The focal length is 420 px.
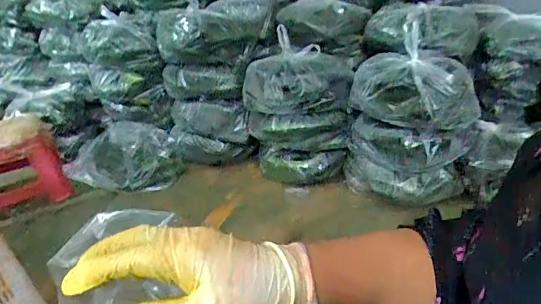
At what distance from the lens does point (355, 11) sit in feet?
5.575

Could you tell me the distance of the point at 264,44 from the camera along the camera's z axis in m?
1.569

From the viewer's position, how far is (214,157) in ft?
5.323

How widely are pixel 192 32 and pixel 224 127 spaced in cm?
36.1

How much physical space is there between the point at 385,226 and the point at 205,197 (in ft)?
2.184

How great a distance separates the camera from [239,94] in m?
1.464

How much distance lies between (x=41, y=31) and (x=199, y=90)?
82.2 cm

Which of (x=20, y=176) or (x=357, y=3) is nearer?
(x=20, y=176)

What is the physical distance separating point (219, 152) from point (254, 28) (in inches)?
19.26

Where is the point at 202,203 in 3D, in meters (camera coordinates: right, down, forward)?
(-0.260, 0.200, 1.628)

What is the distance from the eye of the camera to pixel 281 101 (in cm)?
138.1

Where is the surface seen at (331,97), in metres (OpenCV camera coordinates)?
(0.198, -0.177, 1.376)

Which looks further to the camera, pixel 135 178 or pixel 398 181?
pixel 135 178

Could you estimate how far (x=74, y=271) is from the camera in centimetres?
30.9

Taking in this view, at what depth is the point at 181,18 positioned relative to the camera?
1.421 m

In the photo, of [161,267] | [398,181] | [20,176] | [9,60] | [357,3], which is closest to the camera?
[161,267]

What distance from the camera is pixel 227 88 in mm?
1465

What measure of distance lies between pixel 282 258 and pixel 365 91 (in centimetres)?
109.0

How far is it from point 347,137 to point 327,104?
0.131 meters

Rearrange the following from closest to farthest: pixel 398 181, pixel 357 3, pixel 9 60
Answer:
pixel 398 181 < pixel 357 3 < pixel 9 60

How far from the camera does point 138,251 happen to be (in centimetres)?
29.6

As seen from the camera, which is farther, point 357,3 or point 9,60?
point 9,60

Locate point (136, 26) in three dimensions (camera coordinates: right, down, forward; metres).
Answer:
(-0.504, -0.471, 1.590)
